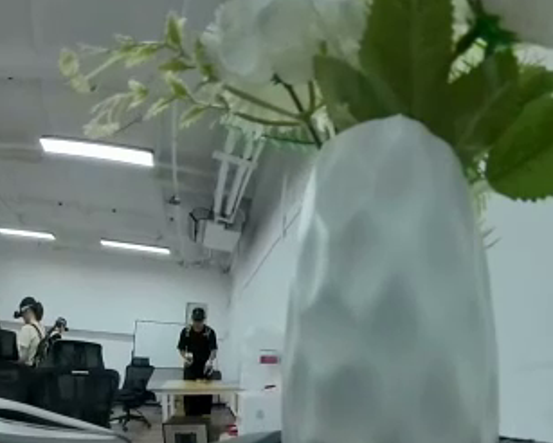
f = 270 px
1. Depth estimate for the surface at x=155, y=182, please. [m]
4.87 m
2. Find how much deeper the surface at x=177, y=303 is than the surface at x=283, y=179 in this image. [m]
3.47 m
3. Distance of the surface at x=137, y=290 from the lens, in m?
6.50 m
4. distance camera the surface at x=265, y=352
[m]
2.06 m
